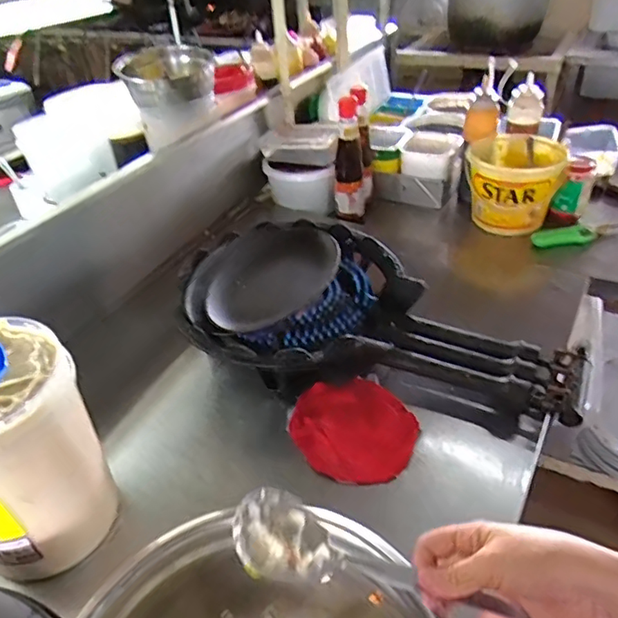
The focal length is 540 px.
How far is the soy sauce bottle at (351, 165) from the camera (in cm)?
108.8
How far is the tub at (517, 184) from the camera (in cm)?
108.4
